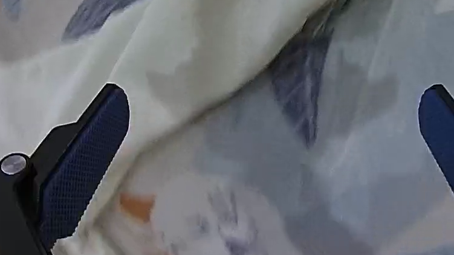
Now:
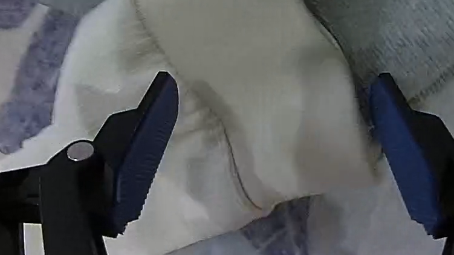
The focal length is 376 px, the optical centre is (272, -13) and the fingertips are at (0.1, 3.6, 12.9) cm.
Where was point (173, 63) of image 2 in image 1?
out of view
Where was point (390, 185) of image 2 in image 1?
[383, 45]
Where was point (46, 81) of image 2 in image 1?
out of view
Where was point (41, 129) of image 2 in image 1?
[130, 5]
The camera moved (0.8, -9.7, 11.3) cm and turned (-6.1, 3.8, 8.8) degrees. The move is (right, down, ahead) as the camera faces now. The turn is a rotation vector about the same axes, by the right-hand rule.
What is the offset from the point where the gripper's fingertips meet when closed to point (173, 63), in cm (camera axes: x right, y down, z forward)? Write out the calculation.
Same point in image 1: out of view, so can't triangulate
Depth by eye ~ 13.5 cm
Right of the camera ~ -3.7 cm
Down from the camera ~ 2.8 cm
Offset = (right, down, depth) - fingertips = (-3.7, 2.8, 13.5) - (0.1, 3.6, 12.9) = (-3.8, -0.8, 0.6) cm
Is that point where the fingertips would close? maybe
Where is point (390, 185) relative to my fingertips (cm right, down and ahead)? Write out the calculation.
Same point in image 1: (383, 45)
Lens distortion: too large to triangulate
Depth by eye ~ 16.8 cm
Right of the camera ~ 6.2 cm
Down from the camera ~ 10.3 cm
Offset = (right, down, depth) - fingertips = (6.2, 10.3, 16.8) - (0.1, 3.6, 12.9) = (6.1, 6.7, 3.9) cm
Is that point where the fingertips would close? no
